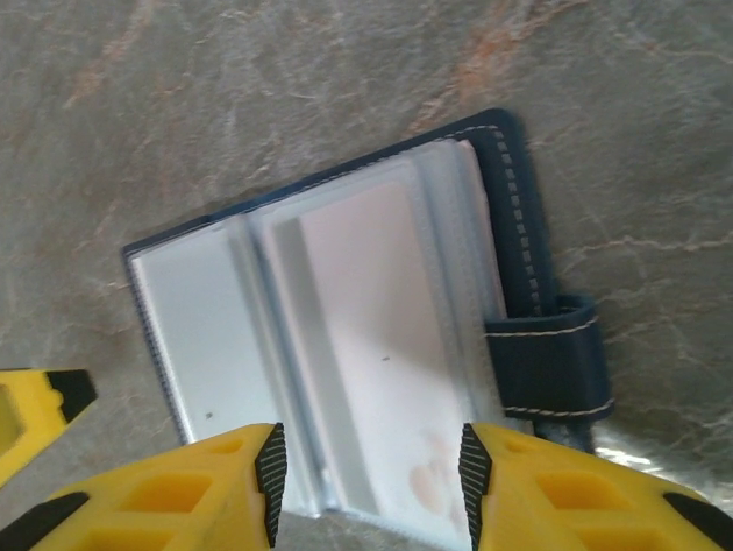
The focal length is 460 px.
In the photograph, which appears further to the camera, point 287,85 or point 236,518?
point 287,85

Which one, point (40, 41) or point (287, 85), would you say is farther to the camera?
point (40, 41)

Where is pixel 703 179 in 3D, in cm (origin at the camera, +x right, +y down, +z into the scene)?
(6.0, -1.7, 7.9)

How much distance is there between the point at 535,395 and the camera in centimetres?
8.8

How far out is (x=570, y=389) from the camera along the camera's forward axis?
84 millimetres

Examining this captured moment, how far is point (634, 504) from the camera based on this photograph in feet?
0.20

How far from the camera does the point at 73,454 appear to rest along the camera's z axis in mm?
274

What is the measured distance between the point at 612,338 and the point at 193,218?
13.6cm

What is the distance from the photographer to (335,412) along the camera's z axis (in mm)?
127

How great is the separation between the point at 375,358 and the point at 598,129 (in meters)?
0.07

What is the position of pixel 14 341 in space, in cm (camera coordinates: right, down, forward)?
(-22.4, 4.2, 28.9)

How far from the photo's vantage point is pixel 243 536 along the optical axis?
6.8cm

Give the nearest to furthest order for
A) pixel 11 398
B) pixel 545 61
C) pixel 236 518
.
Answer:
1. pixel 236 518
2. pixel 545 61
3. pixel 11 398

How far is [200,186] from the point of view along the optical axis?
0.16m

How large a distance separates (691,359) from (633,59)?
5.7cm

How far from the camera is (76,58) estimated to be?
7.20 inches

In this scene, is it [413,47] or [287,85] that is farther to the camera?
[287,85]

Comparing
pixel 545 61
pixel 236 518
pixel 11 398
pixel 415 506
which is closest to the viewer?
pixel 236 518

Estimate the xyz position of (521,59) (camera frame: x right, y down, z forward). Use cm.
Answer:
(3.2, -4.4, 9.2)

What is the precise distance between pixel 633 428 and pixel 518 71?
78 mm

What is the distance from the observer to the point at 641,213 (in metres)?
0.09

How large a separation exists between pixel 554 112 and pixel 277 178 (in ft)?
0.26

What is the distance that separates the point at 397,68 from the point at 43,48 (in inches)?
6.99
